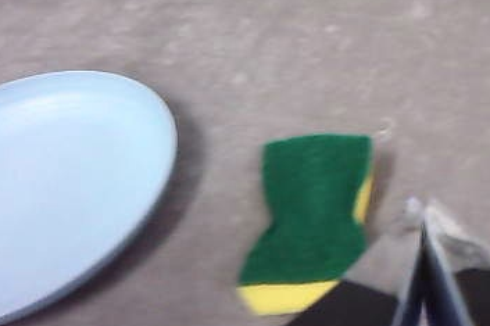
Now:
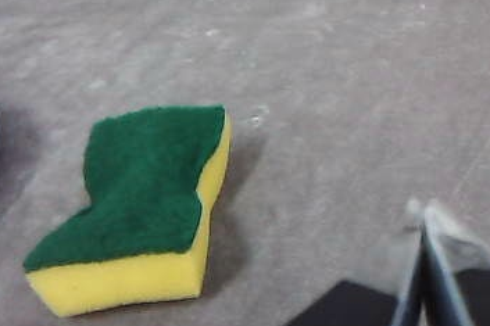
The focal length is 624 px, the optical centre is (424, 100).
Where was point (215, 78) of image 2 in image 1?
[342, 83]
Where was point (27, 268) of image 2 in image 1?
[239, 283]
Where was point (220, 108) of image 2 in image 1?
[366, 138]
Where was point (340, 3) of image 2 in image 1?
[444, 4]
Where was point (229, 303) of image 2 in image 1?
hidden
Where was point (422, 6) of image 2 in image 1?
out of view
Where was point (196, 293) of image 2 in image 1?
hidden
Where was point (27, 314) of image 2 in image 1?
[231, 305]
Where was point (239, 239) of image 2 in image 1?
hidden
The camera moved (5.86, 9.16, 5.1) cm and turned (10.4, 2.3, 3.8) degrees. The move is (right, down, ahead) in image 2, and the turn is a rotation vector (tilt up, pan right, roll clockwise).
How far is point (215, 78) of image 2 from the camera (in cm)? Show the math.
In image 1: (342, 83)
Lens distortion: small
With the camera's turn undone = (342, 83) rotated by (-10.4, -2.3, -3.8) degrees = (318, 204)
Parallax in y = 204 - 78 = 126 px
Pixels from centre = 204 - 100 = 104 px
Depth = (focal length * move down - pixels from centre * move ahead) / parallax = (624 * 9.16 - 104 * 5.1) / 126 = (5715.84 - 530.4) / 126 = 5185.44 / 126 = 41.2 cm
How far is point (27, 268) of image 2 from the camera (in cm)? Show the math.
In image 1: (239, 283)
Lens distortion: small
With the camera's turn undone = (239, 283) rotated by (-10.4, -2.3, -3.8) degrees = (214, 432)
Parallax in x = 214 - 27 = 187 px
Pixels from centre = 214 - 424 = -210 px
Depth = (focal length * move right - pixels from centre * move ahead) / parallax = (624 * 5.86 - (-210) * 5.1) / 187 = (3656.64 - (-1071)) / 187 = 4727.64 / 187 = 25.3 cm
